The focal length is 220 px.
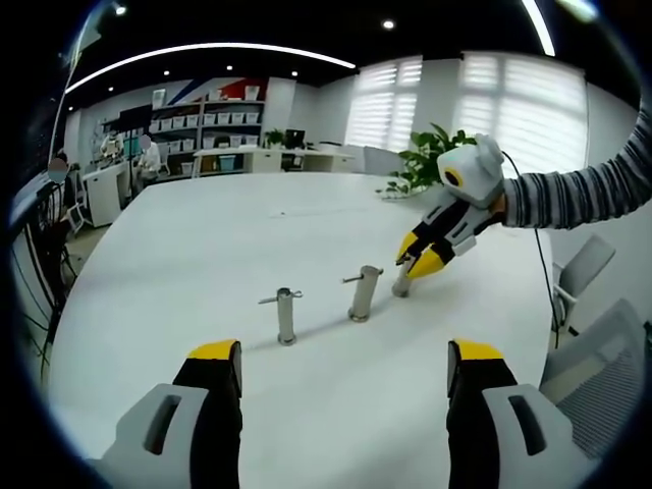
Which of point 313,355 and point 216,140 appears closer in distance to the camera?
point 313,355

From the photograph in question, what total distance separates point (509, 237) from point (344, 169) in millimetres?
2920

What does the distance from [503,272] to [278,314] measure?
500mm

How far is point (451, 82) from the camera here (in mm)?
1939

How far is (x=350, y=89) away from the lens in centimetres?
374.5

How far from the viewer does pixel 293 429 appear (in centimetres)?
12.0

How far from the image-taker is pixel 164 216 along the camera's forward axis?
1.345 ft

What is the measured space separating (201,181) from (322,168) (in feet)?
9.36

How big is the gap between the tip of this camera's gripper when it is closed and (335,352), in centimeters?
9.3

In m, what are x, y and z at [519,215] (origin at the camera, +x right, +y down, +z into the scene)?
(0.242, -0.046, 0.213)

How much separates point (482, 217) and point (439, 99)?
3.06 metres

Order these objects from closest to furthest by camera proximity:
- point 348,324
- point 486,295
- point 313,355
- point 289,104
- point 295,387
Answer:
point 295,387 < point 313,355 < point 348,324 < point 486,295 < point 289,104

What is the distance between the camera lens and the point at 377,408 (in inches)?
5.76

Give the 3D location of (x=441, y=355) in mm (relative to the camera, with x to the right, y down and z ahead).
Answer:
(115, 119, 203)

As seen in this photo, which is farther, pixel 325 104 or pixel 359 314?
pixel 325 104

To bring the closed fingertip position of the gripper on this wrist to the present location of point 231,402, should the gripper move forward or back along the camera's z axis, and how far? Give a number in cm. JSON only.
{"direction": "back", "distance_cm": 5.3}

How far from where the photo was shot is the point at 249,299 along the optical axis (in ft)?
0.80

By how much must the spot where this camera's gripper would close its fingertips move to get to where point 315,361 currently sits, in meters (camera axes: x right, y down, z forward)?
(-0.026, 0.048, 0.069)

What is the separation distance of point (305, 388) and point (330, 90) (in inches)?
230.06

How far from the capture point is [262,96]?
4011 mm

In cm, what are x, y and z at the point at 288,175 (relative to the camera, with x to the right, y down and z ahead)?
(-24.4, -35.8, 99.0)

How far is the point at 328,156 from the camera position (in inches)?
127.36

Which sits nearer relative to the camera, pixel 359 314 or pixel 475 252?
pixel 359 314

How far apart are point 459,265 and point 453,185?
0.766ft

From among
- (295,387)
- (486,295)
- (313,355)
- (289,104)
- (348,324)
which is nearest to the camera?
(295,387)

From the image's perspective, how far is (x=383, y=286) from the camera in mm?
307

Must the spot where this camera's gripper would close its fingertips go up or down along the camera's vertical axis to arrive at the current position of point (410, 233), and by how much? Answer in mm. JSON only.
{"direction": "up", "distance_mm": 80}
